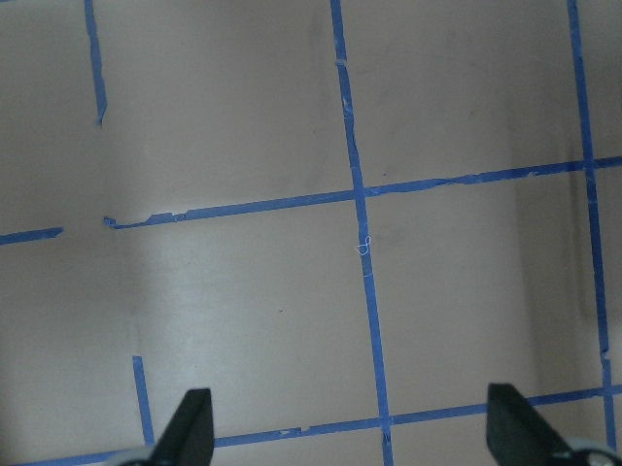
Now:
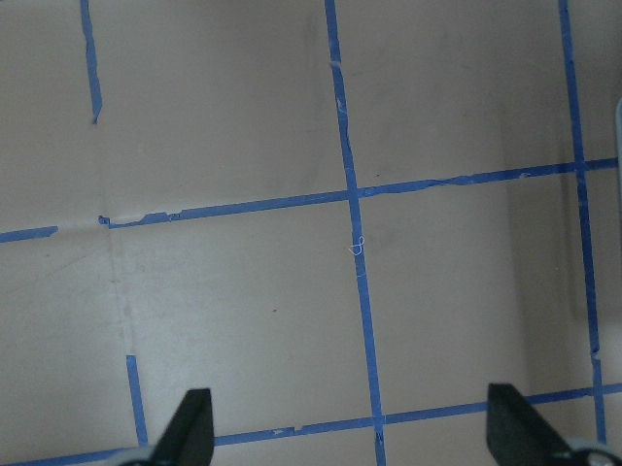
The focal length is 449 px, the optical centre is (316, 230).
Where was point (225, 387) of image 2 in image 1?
[232, 388]
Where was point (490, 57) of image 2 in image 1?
[497, 55]
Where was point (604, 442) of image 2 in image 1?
[613, 442]
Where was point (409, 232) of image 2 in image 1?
[416, 232]
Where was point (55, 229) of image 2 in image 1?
[61, 230]
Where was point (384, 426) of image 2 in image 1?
[391, 427]
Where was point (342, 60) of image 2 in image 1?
[348, 59]
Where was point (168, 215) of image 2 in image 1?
[174, 215]
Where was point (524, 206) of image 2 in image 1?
[532, 205]
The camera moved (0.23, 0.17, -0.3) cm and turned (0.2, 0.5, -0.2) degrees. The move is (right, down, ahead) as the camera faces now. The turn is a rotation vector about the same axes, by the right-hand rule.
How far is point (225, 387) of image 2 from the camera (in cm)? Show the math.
Match in image 1: (232, 388)
Lens distortion: small
With the camera's turn undone = (232, 388) rotated by (-0.2, -0.5, 0.2) degrees = (227, 390)
Shift in y = 390 - 387 = 3 px, too small to triangulate
Depth ~ 46.6 cm
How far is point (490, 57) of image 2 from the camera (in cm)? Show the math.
Match in image 1: (497, 55)
Lens distortion: small
With the camera's turn undone = (497, 55) rotated by (-0.2, -0.5, 0.2) degrees = (493, 58)
Shift in x = 493 - 490 = 3 px, too small to triangulate
Depth ~ 45.7 cm
